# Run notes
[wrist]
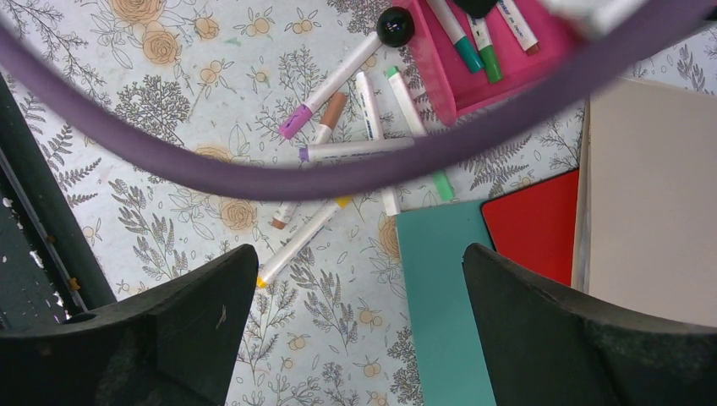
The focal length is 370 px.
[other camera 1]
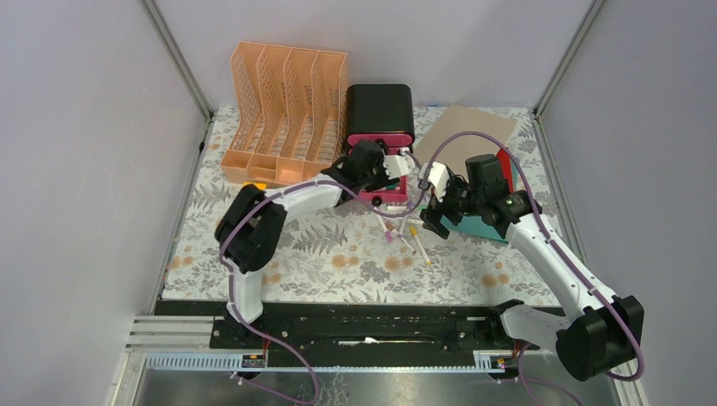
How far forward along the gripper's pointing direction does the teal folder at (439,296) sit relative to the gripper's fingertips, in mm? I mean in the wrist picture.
64

